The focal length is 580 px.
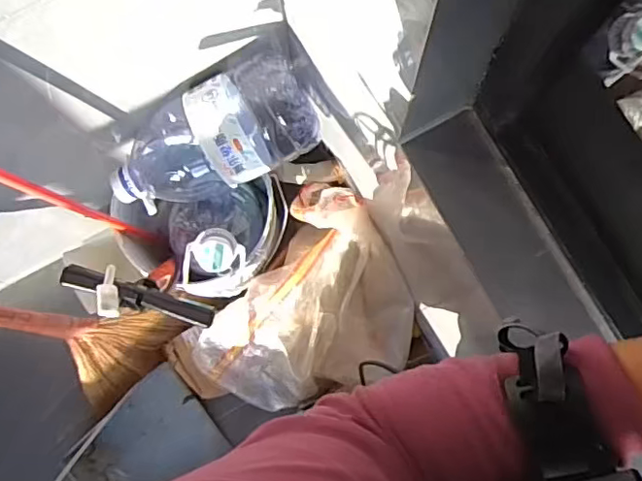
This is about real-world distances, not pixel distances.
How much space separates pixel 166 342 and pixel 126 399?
14.1 cm

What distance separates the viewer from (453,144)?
0.68 metres

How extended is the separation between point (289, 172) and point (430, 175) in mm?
530

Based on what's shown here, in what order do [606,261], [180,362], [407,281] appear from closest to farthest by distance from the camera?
[606,261]
[407,281]
[180,362]

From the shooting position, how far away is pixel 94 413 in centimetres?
125.4

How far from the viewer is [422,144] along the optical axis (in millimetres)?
676

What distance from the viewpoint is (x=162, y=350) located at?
1.29 m

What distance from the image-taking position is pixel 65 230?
1.29m

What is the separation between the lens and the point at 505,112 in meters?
0.66

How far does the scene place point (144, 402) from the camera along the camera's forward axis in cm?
129.4

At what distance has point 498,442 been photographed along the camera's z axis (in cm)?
29.2

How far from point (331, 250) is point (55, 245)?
2.117 ft

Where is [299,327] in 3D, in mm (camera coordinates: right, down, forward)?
(-43, 176, 1171)

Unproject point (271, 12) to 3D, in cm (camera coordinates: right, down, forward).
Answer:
(-7.7, -35.4, 89.4)

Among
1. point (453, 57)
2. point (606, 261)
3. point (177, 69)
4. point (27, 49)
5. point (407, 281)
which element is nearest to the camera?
point (453, 57)

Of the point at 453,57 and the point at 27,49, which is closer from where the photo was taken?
the point at 453,57

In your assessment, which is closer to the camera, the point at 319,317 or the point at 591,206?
the point at 591,206

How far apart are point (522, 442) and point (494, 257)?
0.39 m

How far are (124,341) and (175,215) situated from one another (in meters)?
0.35

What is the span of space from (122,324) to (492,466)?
1.05m

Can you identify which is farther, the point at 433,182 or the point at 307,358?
the point at 307,358

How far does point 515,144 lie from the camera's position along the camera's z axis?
67.5 cm

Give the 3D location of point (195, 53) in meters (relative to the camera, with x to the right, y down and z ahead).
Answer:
(-0.195, -0.292, 0.900)
